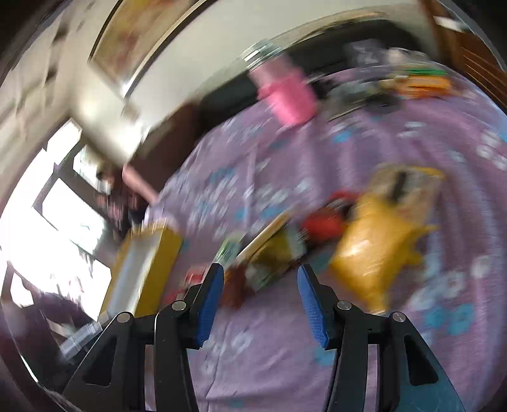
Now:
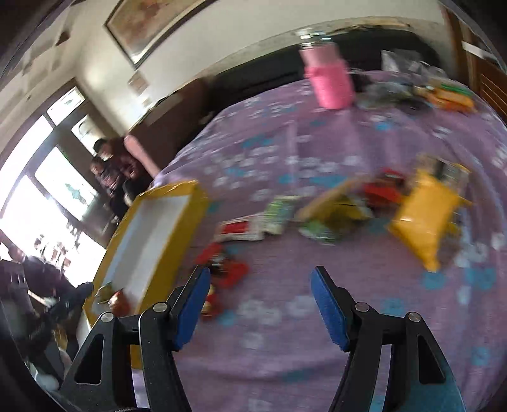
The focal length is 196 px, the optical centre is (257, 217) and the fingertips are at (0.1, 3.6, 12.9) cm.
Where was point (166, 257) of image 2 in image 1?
[144, 297]
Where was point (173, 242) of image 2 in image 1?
[150, 281]
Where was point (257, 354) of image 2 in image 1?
[212, 379]
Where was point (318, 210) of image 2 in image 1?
[250, 253]
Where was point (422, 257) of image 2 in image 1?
[364, 300]
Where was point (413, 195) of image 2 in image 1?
[355, 225]
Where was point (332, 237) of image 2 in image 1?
[268, 278]
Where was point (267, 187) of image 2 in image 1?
[225, 224]
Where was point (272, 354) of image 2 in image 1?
[221, 380]
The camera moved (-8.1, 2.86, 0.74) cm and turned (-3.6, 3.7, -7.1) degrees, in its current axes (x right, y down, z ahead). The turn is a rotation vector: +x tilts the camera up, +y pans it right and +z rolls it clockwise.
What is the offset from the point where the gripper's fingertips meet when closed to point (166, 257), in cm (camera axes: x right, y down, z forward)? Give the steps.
In image 1: (144, 297)
Lens distortion: too large to triangulate
Estimated depth: about 23.8 cm
Right of the camera: about -12.2 cm
Down from the camera: about 5.3 cm
Offset = (right, down, depth) - fingertips = (-12.2, 5.3, 23.8) - (0.1, 3.6, 12.9) = (-12.3, 1.7, 10.9) cm
Would closing now pinch that exact spot? no
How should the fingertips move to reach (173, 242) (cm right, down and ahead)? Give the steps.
In image 1: (150, 281)
Lens distortion: too large to triangulate
Estimated depth: about 25.0 cm
Right of the camera: about -11.6 cm
Down from the camera: about 3.4 cm
Offset = (right, down, depth) - fingertips = (-11.6, 3.4, 25.0) - (0.1, 3.6, 12.9) = (-11.7, -0.2, 12.1) cm
Would closing now pinch that exact spot? no
